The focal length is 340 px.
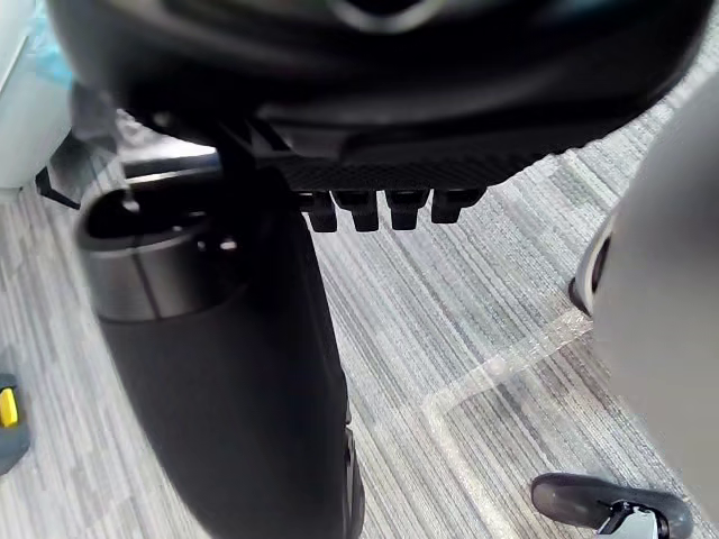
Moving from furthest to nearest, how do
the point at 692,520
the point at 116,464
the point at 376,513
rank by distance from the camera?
the point at 116,464, the point at 376,513, the point at 692,520

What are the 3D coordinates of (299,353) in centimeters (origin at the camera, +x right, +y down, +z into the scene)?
(-1.0, 1.2, 5.3)

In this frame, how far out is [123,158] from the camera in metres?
0.049

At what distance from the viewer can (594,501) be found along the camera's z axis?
47.0cm

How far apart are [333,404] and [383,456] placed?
659mm

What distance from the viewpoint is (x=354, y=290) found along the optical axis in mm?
698

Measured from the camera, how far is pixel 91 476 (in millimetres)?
937

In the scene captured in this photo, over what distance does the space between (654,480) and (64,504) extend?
1450 mm

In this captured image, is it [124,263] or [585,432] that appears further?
[585,432]

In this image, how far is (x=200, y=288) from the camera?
4.3 cm

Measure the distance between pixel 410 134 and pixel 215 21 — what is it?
2.5cm

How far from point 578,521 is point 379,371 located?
37.0 cm

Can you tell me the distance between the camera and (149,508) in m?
0.837

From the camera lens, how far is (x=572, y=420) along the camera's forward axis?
1.688 feet

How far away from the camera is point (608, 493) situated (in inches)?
18.50

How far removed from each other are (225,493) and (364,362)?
2.085 feet

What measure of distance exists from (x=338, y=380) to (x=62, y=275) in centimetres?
143.5

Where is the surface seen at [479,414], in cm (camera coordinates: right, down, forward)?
(19.3, 24.1, 57.6)

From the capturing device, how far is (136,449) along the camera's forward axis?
2.880 ft

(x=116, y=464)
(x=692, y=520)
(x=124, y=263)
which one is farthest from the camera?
(x=116, y=464)

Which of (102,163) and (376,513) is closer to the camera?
(376,513)

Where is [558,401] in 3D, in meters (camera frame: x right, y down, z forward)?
(0.301, 0.199, 0.526)
